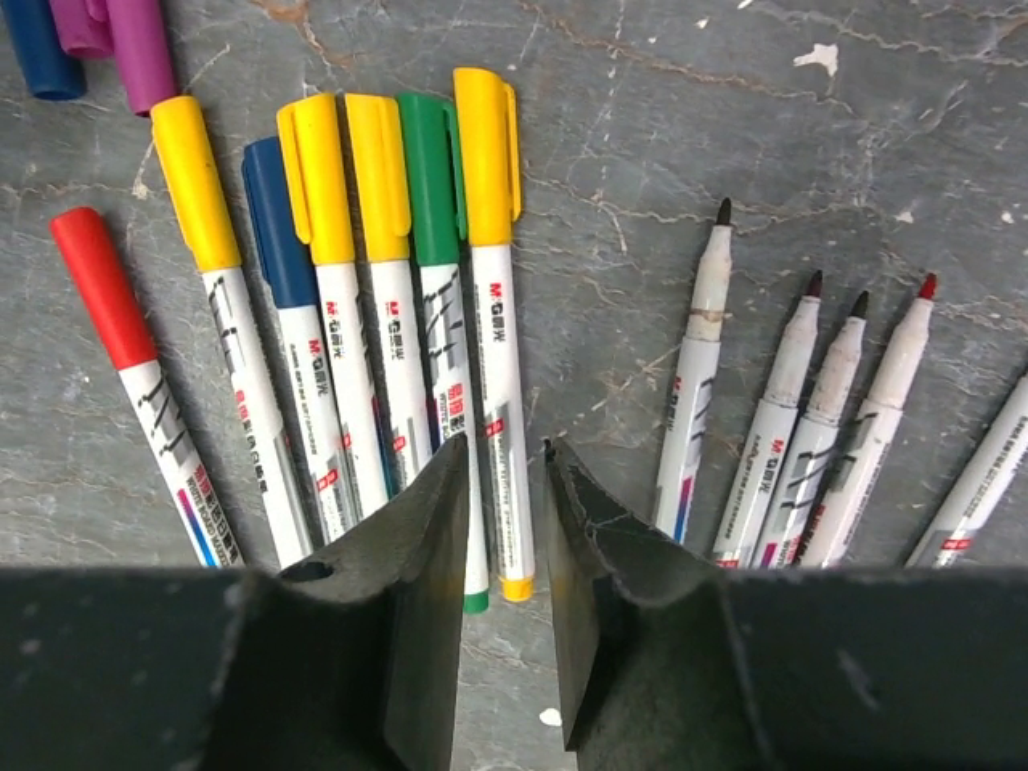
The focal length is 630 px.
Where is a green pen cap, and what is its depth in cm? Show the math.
Location: (434, 172)
Edge pixels: (425, 95), (444, 264)
Span in pixels = √((444 − 425)² + (264 − 95)²) = 170 px
True span ≈ 4.0 cm
Depth = focal length × true span / span in pixels = 630 × 4.0 / 170 = 14.8 cm
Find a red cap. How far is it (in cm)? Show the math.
Location: (81, 233)
Edge pixels: (70, 210), (137, 363)
Span in pixels = √((137 − 70)² + (363 − 210)²) = 167 px
True span ≈ 4.1 cm
Depth = focal length × true span / span in pixels = 630 × 4.1 / 167 = 15.5 cm
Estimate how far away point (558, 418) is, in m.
0.176
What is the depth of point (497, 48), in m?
0.155
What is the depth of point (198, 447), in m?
0.180
